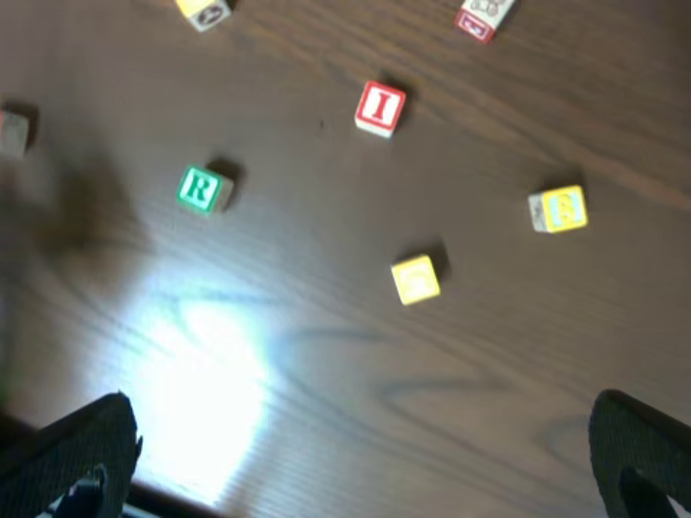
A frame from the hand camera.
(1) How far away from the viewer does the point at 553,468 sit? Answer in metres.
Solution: Approximately 0.388 m.
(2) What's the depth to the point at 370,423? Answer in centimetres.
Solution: Depth: 39.4 cm.
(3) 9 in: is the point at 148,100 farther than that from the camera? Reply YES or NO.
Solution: YES
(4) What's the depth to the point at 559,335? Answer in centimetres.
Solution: Roughly 37.9 cm from the viewpoint.
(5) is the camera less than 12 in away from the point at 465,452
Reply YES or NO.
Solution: NO
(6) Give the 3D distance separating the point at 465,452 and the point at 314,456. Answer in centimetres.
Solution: Roughly 12.8 cm in a straight line.
